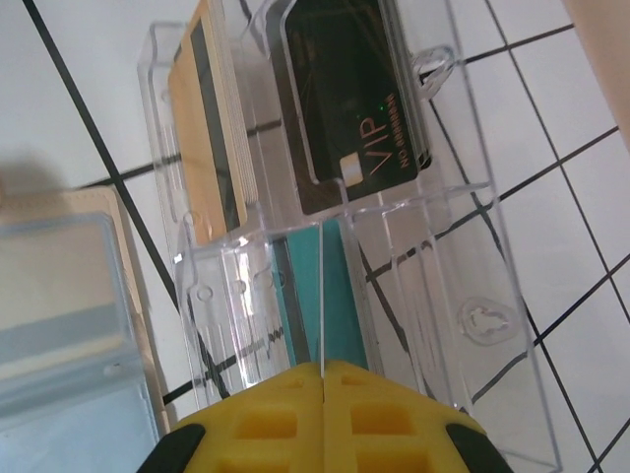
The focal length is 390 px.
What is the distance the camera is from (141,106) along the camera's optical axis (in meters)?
0.19

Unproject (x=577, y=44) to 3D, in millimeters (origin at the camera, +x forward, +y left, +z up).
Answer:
(341, -232, 173)

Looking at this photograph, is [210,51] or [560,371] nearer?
[210,51]

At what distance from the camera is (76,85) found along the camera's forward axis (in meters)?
0.18

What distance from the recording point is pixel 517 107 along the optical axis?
0.970ft

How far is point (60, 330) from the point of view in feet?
0.53

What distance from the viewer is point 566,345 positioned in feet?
0.92

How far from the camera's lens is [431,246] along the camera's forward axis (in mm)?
243

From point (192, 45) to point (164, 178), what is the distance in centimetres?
6.1

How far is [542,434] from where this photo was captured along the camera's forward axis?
257 millimetres

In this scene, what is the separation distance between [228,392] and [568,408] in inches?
9.47

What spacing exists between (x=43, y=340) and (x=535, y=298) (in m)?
0.29

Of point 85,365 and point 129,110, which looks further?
point 129,110

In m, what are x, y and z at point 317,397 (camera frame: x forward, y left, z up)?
(0.072, -0.001, -0.029)

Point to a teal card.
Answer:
[332,285]

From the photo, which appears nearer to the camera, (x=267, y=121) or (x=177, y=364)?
(x=177, y=364)

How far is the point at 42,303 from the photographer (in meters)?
0.16

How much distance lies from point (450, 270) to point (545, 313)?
9.1 cm
